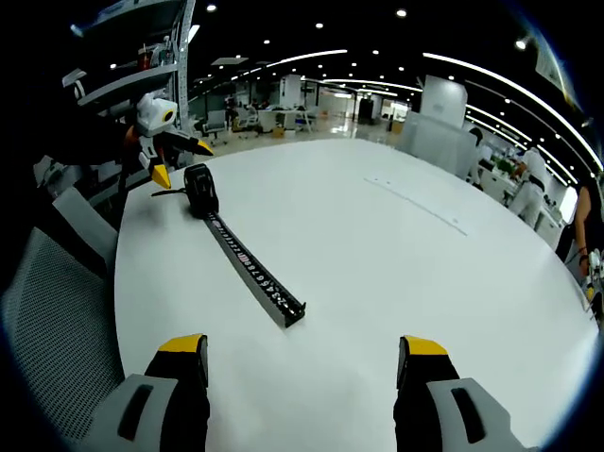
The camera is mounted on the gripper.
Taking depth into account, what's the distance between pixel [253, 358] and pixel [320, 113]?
~6.00 m
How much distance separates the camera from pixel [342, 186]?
~0.46 m
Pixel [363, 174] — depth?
~0.54 m
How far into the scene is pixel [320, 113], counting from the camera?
~5.08 m
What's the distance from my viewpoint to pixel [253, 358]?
~0.15 m
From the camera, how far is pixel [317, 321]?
~0.18 m
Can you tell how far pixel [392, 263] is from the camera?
~0.26 m
